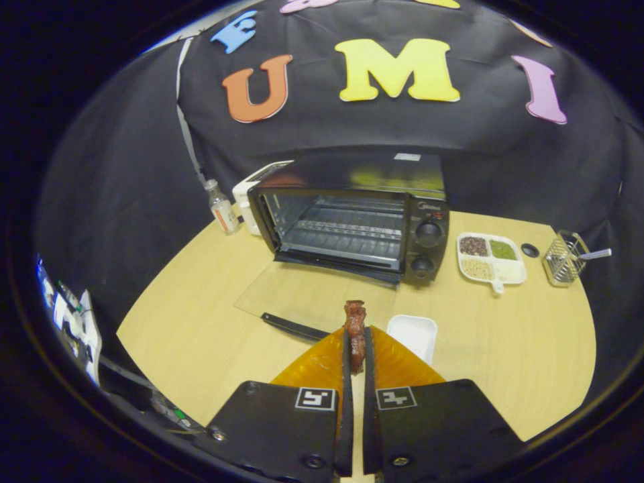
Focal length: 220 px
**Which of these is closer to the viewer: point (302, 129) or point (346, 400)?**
Point (346, 400).

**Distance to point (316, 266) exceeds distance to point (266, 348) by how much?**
11.6 centimeters.

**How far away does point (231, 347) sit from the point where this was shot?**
32.2 centimeters.

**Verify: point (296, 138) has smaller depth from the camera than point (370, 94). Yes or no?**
No.

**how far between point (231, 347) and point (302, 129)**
73.7 centimeters.

